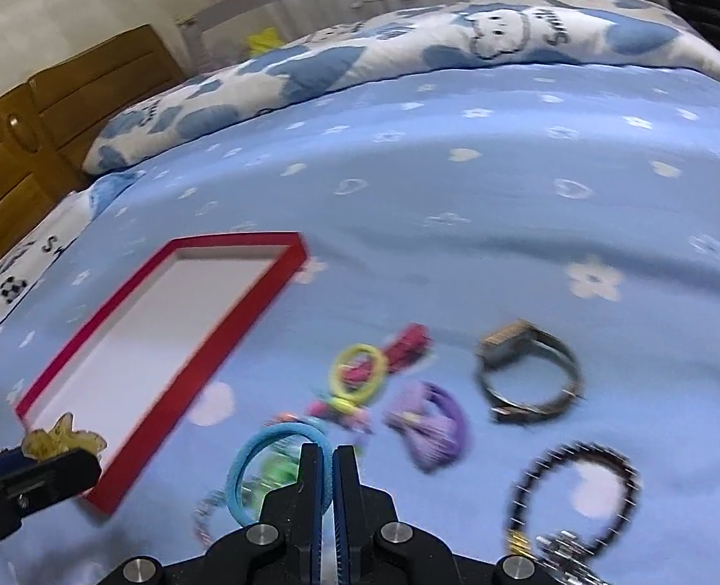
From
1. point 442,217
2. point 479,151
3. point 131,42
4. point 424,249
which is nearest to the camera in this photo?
point 424,249

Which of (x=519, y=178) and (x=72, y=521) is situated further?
(x=519, y=178)

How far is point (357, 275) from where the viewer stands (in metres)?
0.327

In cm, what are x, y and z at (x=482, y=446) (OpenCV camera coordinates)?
(6.4, 7.5, 18.4)

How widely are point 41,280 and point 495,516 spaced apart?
0.972 m

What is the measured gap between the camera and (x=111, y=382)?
314 mm

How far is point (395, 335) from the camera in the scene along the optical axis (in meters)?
0.265

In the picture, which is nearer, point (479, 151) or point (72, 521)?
point (72, 521)

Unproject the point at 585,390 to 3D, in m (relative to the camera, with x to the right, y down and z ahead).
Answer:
(0.126, 0.049, 0.189)

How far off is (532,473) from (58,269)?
3.048 ft

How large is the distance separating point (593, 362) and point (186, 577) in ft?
0.734

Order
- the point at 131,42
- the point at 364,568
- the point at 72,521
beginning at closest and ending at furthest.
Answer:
the point at 364,568 → the point at 72,521 → the point at 131,42

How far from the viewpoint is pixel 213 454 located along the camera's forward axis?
223 mm

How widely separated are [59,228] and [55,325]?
49.8 centimetres

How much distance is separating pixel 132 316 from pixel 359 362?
301 mm

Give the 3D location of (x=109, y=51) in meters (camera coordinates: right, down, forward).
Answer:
(-1.007, -1.088, 1.219)

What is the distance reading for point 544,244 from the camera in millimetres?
291

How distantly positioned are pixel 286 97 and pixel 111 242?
57.9 centimetres

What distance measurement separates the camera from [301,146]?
0.641m

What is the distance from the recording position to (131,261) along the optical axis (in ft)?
1.754

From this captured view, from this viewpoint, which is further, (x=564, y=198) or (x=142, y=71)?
(x=142, y=71)

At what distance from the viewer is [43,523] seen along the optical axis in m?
0.202

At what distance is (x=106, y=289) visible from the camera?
1.636 ft
